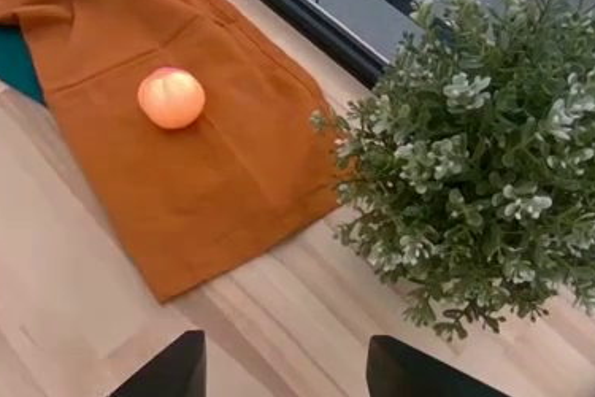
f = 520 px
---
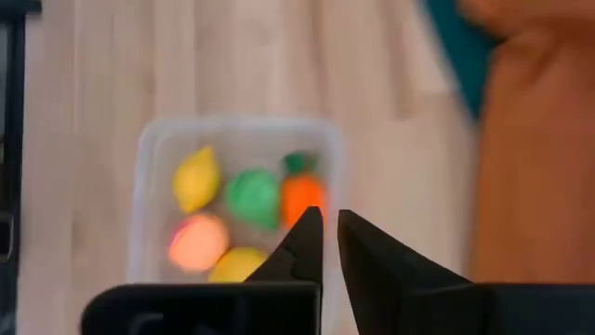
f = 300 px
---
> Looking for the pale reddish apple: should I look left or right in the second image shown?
left
